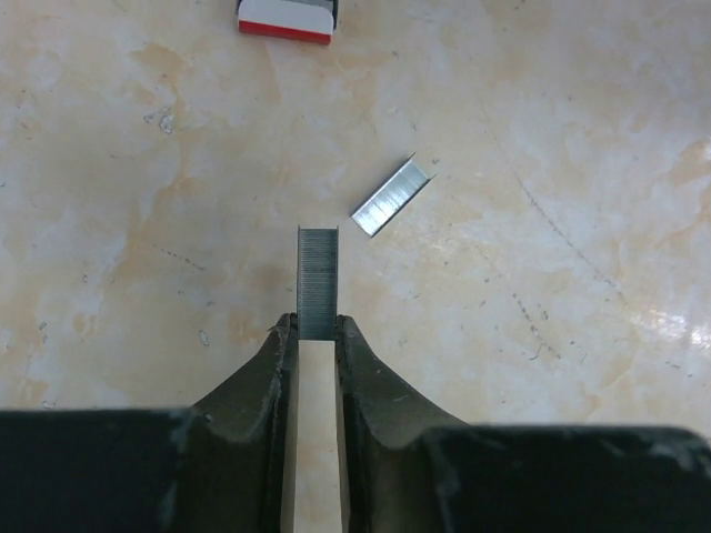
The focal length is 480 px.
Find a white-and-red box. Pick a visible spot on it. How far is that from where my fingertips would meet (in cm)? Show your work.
Where the fingertips would meet: pixel (317, 328), depth: about 14.9 cm
White-and-red box: pixel (308, 21), depth: about 19.2 cm
Forward = object depth - fingertip depth = 19.2 - 14.9 = 4.3 cm
Right of the fingertips: about -0.4 cm
Down from the fingertips: about -11.8 cm
Distance = sqrt(forward^2 + right^2 + down^2) = sqrt(4.3^2 + (-0.4)^2 + (-11.8)^2) = 12.6 cm
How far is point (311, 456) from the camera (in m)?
0.179
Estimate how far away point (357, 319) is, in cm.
18.8
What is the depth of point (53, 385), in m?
0.172
